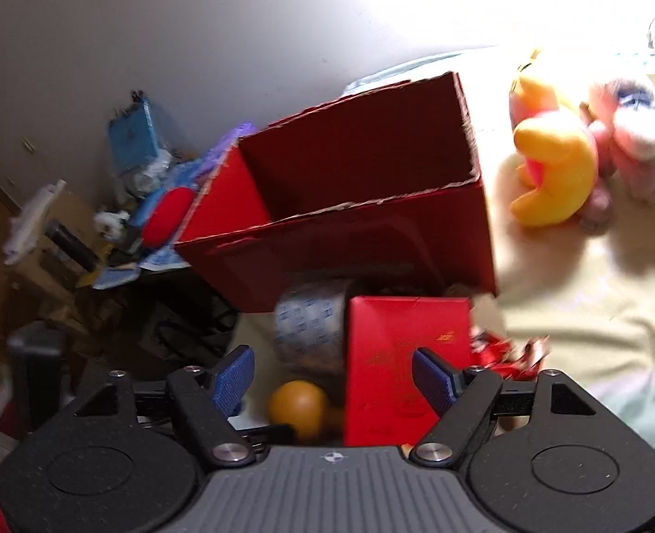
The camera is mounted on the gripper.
- depth reading for the spot at pixel 287,374: 12.5 inches.
- the spot at pixel 393,126 vs the spot at pixel 95,168 nearer: The spot at pixel 393,126.
- camera-to-spot at pixel 330,249 distance: 10.3 inches.
- lens-to-spot at pixel 267,316 distance: 14.8 inches.
- the spot at pixel 200,145 depth value: 39.0 inches.
- sensor-to-spot at pixel 412,53 distance: 24.9 inches.
